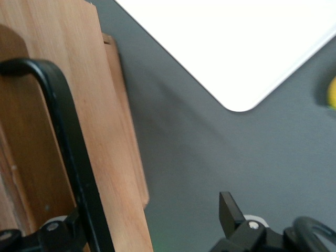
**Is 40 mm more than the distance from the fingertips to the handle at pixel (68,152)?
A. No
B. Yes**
A.

